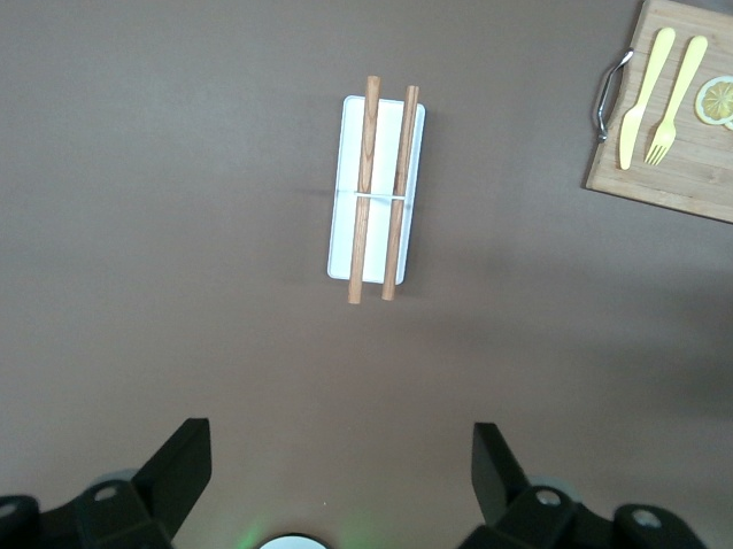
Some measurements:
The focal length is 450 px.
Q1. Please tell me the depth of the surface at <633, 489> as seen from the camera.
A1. 69.8 cm

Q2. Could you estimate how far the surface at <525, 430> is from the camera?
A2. 67.5 cm

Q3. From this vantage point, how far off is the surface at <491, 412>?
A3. 66.9 cm

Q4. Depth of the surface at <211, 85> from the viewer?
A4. 57.8 cm

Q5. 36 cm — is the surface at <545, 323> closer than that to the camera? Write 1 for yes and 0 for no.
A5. 0

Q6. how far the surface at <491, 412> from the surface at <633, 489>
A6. 27.5 cm

